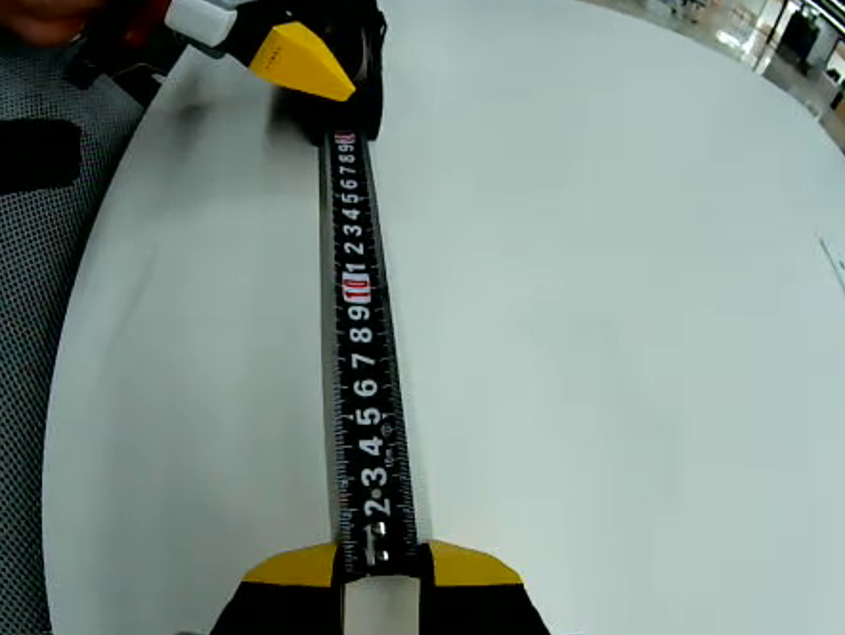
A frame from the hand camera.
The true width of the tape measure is 21 mm.
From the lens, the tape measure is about 109 mm away.
